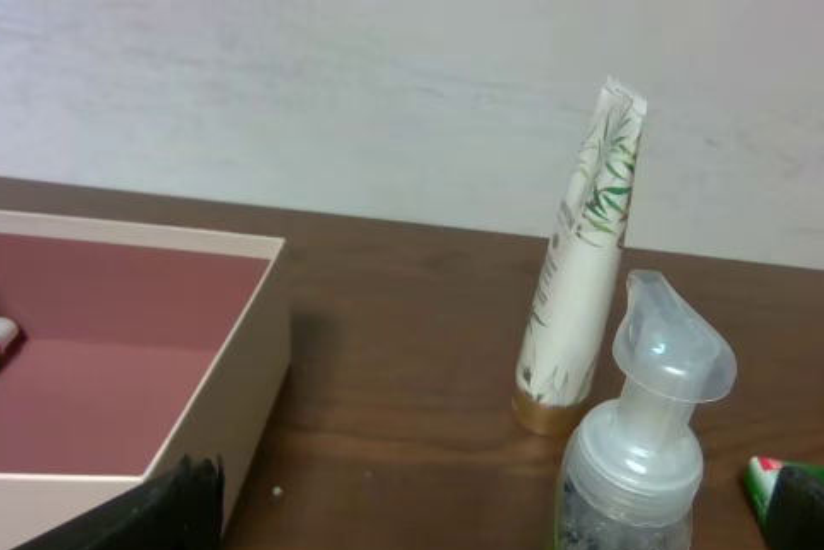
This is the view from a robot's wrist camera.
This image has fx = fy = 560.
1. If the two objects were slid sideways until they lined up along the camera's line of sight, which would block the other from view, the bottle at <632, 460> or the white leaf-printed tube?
the bottle
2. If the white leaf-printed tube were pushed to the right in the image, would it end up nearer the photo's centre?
no
